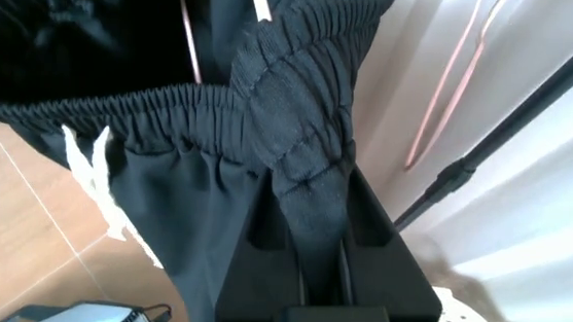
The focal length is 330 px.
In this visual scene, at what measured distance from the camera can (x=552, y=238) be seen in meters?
0.733

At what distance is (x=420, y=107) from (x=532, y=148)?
24.7 cm

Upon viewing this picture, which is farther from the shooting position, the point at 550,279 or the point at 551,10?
the point at 550,279

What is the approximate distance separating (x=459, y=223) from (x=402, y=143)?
291 millimetres

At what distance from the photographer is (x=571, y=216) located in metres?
0.667

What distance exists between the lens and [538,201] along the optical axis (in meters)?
0.713

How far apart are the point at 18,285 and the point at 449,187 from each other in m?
1.258

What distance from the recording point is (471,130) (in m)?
0.705

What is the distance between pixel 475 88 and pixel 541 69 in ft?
0.455

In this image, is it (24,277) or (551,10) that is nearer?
(551,10)

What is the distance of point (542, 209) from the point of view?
0.711 metres

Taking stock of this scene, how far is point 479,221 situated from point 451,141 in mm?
278

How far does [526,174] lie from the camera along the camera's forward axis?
712 millimetres

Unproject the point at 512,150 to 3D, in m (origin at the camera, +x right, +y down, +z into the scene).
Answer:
(0.492, -0.022, 0.713)

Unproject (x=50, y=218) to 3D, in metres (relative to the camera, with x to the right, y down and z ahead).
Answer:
(-0.832, 0.204, 1.134)

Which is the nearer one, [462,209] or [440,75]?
[440,75]

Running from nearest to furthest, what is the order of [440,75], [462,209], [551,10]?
1. [551,10]
2. [440,75]
3. [462,209]

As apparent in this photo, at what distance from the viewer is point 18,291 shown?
100.0 cm

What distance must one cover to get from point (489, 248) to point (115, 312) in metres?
0.993

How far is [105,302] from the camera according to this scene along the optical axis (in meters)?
0.822

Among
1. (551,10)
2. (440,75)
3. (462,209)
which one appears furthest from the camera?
(462,209)

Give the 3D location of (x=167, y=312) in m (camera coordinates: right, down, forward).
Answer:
(-0.319, 0.405, 0.870)

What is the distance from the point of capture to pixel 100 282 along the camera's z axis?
1.063m
